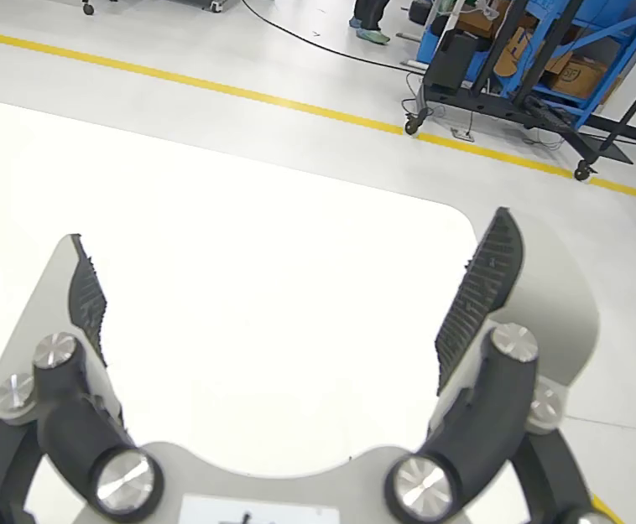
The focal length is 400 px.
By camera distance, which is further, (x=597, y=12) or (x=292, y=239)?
(x=597, y=12)

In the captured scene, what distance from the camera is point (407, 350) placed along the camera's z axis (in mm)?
354

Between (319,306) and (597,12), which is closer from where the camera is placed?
(319,306)

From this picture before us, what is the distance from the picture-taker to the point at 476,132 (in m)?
2.283

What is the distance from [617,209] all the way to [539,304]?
2.341 meters

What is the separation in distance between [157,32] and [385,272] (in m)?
2.543

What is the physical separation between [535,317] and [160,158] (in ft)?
1.363

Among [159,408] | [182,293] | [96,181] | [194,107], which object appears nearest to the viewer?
[159,408]

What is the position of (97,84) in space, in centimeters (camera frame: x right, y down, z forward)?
(-104.3, -85.3, 171.1)

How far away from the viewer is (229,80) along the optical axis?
2.048 meters

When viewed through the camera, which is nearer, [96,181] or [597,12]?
[96,181]

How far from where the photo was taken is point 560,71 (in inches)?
92.94

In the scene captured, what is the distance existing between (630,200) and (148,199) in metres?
2.392

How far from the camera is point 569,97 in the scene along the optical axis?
8.022 ft

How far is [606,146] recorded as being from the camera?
217.3 centimetres

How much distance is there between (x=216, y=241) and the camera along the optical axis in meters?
0.369

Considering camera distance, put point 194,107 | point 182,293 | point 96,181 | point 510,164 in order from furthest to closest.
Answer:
point 510,164 > point 194,107 > point 96,181 > point 182,293

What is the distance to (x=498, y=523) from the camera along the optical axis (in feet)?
0.952

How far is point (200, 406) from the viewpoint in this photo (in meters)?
0.279

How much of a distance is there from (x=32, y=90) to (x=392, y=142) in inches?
67.98

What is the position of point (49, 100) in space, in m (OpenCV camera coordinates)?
(-1.170, -0.709, 1.541)

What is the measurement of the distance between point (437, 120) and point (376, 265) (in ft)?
7.039

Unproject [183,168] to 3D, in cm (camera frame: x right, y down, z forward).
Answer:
(-14.4, -10.4, 42.0)
